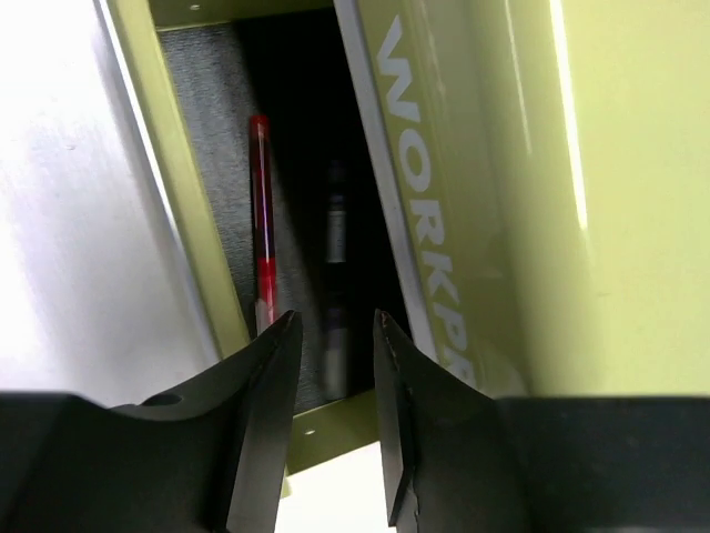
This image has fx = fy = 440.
Does pixel (395, 233) or pixel (275, 414) sit farther from the camera?
pixel (395, 233)
Does pixel (530, 57) or pixel (61, 199) sit farther from the camera?
pixel (61, 199)
Does pixel (109, 313) or pixel (608, 98) sit farther from the camera?
pixel (109, 313)
So how far away from us is pixel (388, 131) in this picture (centimeters)? Leave out the unit.
13
I want to know how far pixel (388, 131) is from pixel (530, 57). (Unit: centimeters) Leave out the unit.
5
How far apart are pixel (395, 233) and pixel (608, 98) in real space, point to point (centimeters)? Leave out the unit.
8
